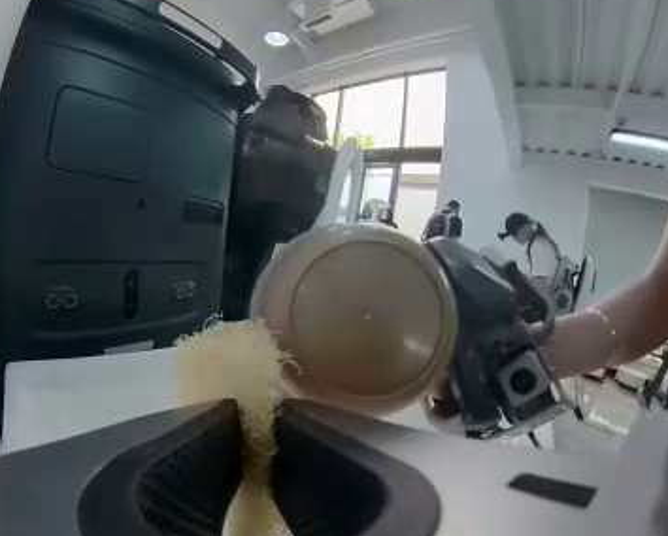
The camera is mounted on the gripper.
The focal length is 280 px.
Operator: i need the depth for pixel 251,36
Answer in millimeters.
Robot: 4564 millimeters
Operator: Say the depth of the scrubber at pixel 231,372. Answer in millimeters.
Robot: 91 millimeters
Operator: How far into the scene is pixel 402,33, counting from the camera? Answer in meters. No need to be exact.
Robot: 4.11 meters
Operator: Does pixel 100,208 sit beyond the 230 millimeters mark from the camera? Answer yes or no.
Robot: Yes
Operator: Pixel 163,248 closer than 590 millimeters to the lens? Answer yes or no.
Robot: Yes
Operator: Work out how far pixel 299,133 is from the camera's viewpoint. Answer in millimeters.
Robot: 847 millimeters
